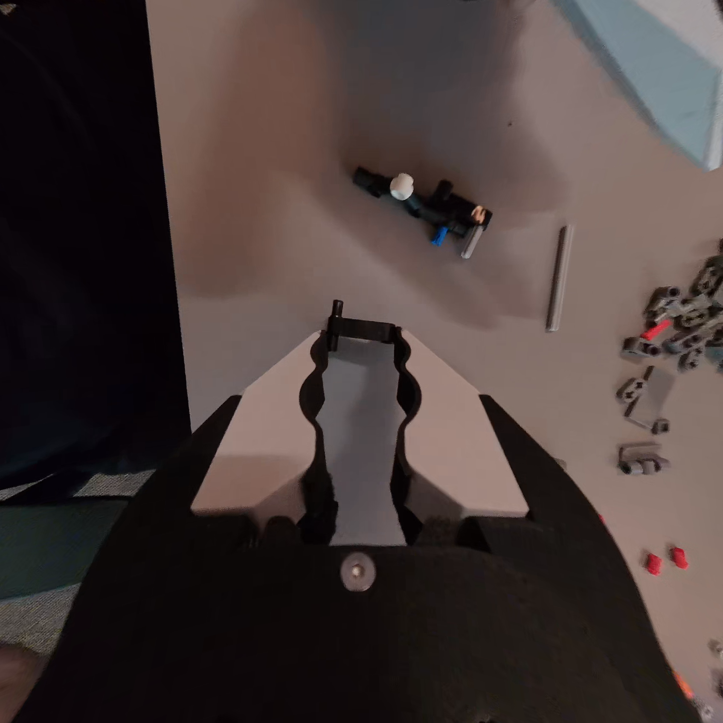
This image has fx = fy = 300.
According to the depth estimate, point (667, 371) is 17.3 cm from the camera.
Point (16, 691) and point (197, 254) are 29.6 cm apart.
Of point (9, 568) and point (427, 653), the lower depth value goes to point (427, 653).
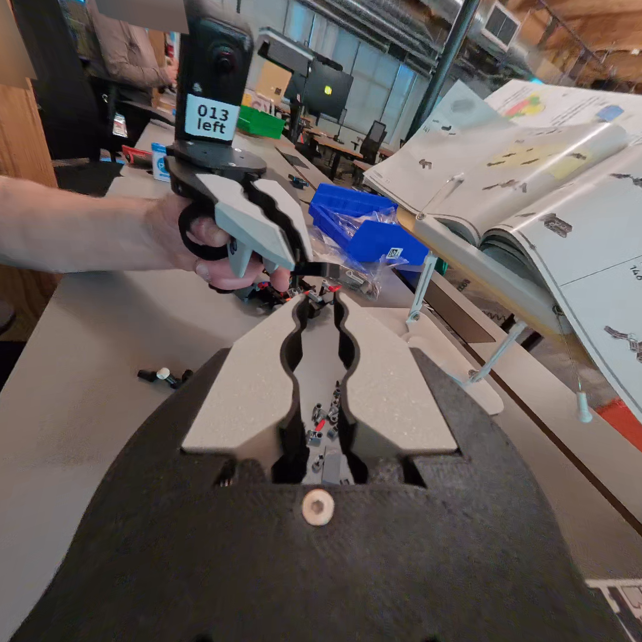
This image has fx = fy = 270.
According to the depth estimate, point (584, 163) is 29.3 cm from the camera.
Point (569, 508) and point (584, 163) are 38.0 cm apart.
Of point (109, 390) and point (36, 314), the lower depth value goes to point (109, 390).
